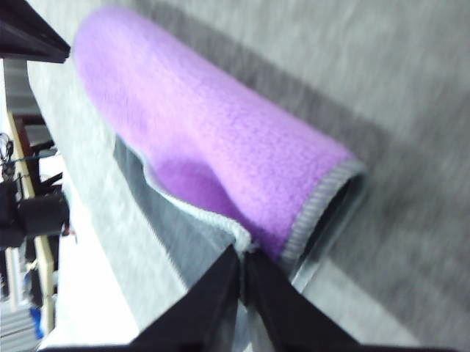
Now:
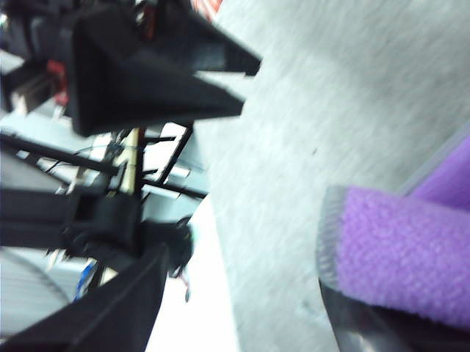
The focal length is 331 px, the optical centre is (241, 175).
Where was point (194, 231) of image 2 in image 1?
[66, 194]
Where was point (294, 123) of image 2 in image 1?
[78, 78]
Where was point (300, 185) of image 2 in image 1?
[90, 119]
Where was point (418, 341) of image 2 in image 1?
on the gripper
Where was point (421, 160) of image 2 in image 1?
hidden
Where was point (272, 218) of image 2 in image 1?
[88, 151]
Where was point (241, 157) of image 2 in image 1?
[67, 119]
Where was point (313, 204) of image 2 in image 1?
[97, 128]
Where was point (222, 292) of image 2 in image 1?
[87, 219]
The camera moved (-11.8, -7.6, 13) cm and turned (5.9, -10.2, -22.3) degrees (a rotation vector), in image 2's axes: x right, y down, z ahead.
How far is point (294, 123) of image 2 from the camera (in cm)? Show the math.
Same point in image 1: (78, 78)
Lens distortion: small
With the camera's turn undone = (78, 78) rotated by (-5.9, 10.2, 22.3) degrees = (186, 79)
Disparity in x = 186 - 294 = -108 px
Pixels from centre = 186 - 241 = -55 px
Depth = (focal length * move right - pixels from centre * move ahead) / disparity = (331 * (-11.8) - (-55) * 13) / (-108) = (-3905.8 - (-715)) / (-108) = -3190.8 / (-108) = 29.5 cm
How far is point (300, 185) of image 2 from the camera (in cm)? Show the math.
Same point in image 1: (90, 119)
Lens distortion: small
With the camera's turn undone = (90, 119) rotated by (-5.9, 10.2, 22.3) degrees = (180, 117)
Disparity in x = 180 - 300 = -120 px
Pixels from centre = 180 - 241 = -61 px
Depth = (focal length * move right - pixels from centre * move ahead) / disparity = (331 * (-11.8) - (-61) * 13) / (-120) = (-3905.8 - (-793)) / (-120) = -3112.8 / (-120) = 25.9 cm
